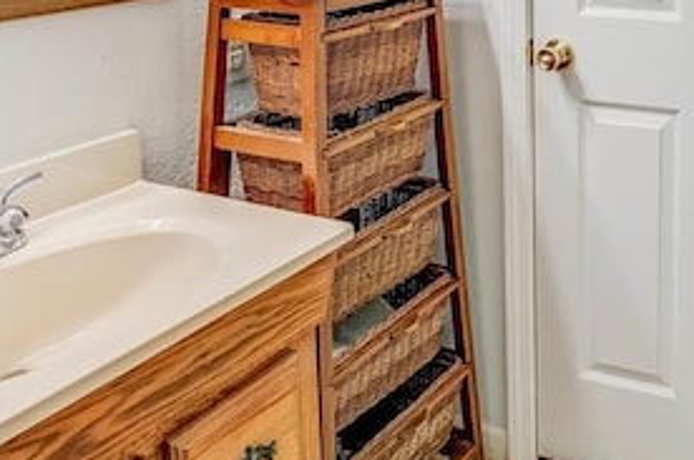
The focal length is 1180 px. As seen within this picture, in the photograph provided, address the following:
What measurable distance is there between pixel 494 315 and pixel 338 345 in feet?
1.76

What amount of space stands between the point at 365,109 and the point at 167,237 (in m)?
0.50

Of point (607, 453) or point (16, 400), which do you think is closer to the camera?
point (16, 400)

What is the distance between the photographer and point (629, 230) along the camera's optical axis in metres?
2.34

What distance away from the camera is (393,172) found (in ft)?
7.25

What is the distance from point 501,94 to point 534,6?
0.64 ft

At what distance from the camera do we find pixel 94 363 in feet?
4.56

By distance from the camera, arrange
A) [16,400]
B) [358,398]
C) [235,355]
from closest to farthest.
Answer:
[16,400]
[235,355]
[358,398]

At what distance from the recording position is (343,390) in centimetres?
213

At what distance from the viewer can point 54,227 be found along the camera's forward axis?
6.21ft

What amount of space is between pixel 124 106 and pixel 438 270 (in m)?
0.76

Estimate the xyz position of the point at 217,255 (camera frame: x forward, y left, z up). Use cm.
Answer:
(175, 18, -4)

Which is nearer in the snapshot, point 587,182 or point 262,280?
point 262,280

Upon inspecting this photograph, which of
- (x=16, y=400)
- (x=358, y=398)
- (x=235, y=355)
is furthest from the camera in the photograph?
(x=358, y=398)

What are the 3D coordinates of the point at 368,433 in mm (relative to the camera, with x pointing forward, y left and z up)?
(2261, -43, -381)

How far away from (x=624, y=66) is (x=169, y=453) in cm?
120

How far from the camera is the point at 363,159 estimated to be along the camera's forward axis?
6.87 ft

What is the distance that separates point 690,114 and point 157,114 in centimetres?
99

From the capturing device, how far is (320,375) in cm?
188

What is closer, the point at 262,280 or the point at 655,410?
the point at 262,280

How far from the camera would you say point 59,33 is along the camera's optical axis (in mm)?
1927

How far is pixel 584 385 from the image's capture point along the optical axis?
2.50 meters

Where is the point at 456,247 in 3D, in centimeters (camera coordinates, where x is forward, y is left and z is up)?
(244, -23, -4)
